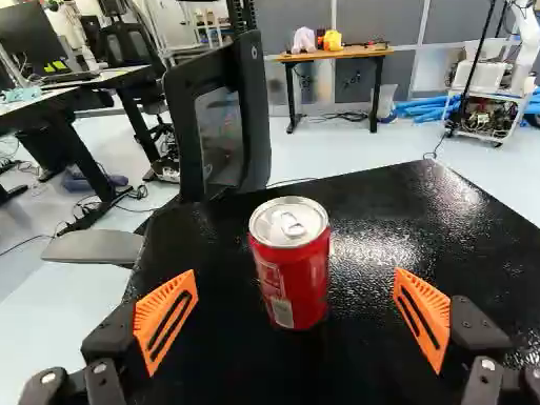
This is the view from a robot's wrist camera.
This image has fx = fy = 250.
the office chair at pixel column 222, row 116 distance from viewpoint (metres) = 0.520
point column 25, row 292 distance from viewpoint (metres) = 1.378
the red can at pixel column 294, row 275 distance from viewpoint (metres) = 0.169
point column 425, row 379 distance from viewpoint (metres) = 0.166
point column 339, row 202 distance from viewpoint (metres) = 0.352
